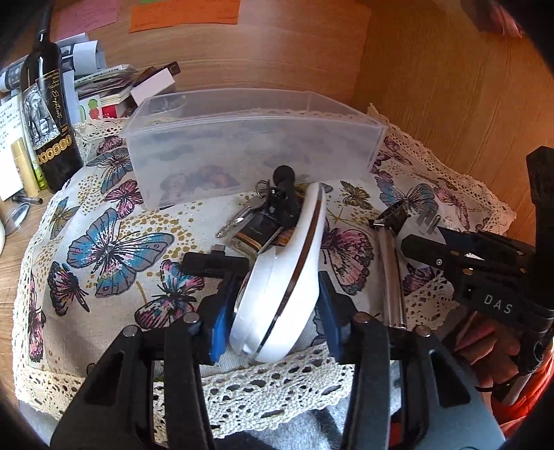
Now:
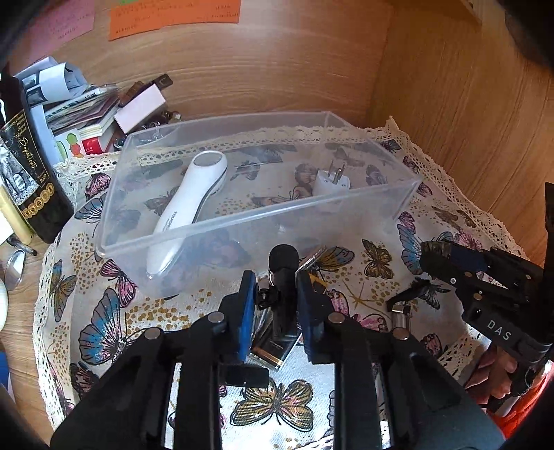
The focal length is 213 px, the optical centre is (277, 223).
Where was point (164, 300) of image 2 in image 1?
[159, 210]
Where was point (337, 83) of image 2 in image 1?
[322, 77]
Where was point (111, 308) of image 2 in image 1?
[108, 220]
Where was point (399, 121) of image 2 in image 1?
[379, 108]
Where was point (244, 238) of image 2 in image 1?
[234, 141]
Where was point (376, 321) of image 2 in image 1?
[357, 235]
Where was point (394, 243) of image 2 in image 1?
[372, 187]
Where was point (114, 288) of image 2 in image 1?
[115, 207]
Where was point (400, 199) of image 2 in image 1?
[370, 143]
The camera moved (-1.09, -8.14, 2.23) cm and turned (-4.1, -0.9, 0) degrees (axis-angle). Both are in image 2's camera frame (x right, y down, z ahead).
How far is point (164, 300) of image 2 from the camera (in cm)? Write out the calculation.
In image 1: (159, 210)
Lens distortion: too large to triangulate
Depth ≈ 14.0 cm
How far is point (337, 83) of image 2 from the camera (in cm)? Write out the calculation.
In image 1: (322, 77)
Lens distortion: too large to triangulate
Depth ≈ 35.4 cm
